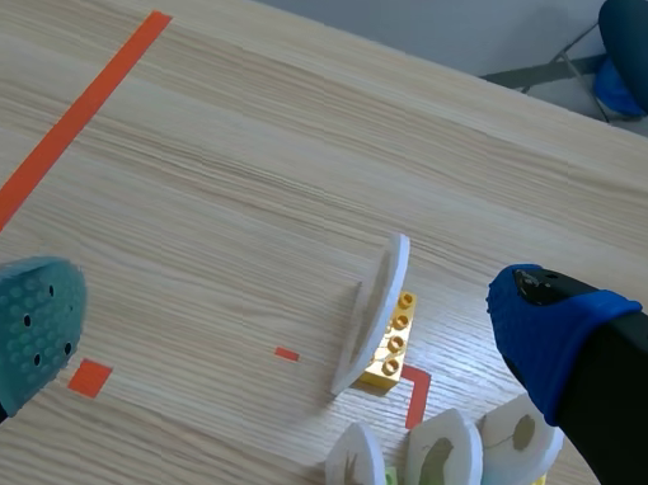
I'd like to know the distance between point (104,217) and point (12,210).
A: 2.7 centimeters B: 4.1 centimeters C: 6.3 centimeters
C

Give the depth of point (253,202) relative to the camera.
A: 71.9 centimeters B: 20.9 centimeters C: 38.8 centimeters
C

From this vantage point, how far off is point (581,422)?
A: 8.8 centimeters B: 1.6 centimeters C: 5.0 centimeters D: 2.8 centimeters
A

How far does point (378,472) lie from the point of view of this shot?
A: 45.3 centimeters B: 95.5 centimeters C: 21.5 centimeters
C

